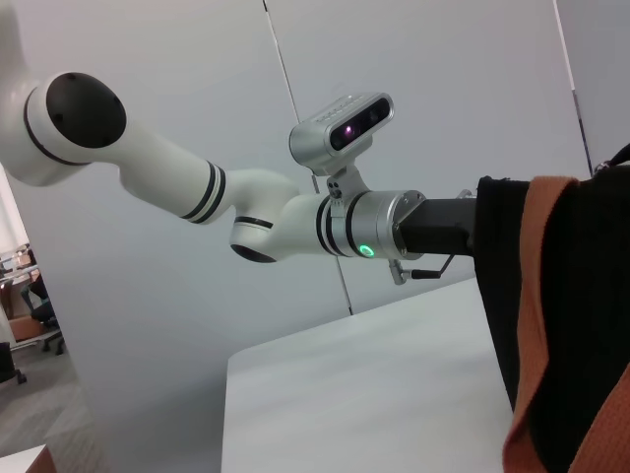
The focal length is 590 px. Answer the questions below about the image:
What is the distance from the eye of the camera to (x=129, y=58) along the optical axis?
80.4 cm

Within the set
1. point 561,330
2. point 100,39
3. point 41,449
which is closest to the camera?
point 561,330

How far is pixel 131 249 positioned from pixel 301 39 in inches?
14.80

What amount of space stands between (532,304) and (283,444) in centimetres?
32.2

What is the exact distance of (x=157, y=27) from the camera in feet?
2.638

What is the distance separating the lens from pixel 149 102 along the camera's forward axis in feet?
2.671

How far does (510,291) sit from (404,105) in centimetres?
58.4

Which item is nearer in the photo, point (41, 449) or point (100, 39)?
point (100, 39)

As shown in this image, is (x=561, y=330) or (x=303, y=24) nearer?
(x=561, y=330)

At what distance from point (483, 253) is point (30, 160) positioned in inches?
14.04

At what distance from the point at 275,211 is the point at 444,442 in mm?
268

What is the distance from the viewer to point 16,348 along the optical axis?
4.818 metres

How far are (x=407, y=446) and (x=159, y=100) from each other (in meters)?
0.564

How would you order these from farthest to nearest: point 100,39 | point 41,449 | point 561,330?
1. point 41,449
2. point 100,39
3. point 561,330

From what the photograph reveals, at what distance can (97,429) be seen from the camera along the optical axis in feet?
2.816

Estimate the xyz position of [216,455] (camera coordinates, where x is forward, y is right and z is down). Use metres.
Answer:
(0.884, -0.156, 0.321)

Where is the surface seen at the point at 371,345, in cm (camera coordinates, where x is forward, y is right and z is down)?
(74.1, 6.2, 13.4)

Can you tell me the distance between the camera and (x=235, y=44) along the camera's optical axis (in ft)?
2.694

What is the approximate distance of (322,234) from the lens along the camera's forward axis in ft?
1.826

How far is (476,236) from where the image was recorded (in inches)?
13.27

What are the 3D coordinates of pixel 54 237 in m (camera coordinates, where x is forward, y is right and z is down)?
(0.816, -0.363, 0.000)

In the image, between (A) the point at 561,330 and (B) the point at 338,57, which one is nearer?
(A) the point at 561,330

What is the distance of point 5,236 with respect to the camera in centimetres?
518.3
